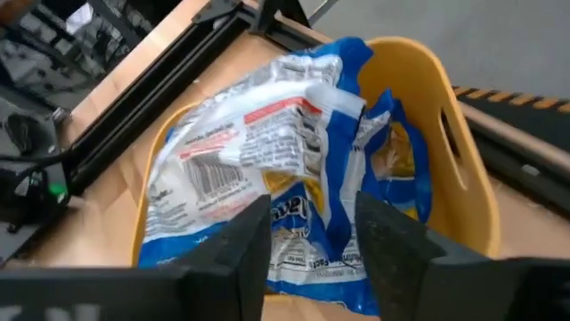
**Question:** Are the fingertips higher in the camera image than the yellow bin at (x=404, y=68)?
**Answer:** No

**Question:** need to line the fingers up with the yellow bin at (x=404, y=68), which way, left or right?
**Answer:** Right

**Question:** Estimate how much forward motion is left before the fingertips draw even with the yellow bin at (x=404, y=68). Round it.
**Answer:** Around 3 inches

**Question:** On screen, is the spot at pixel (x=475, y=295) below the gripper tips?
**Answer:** Yes

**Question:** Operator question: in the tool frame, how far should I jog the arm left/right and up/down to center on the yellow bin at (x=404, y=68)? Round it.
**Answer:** Right: 2 inches, up: 2 inches

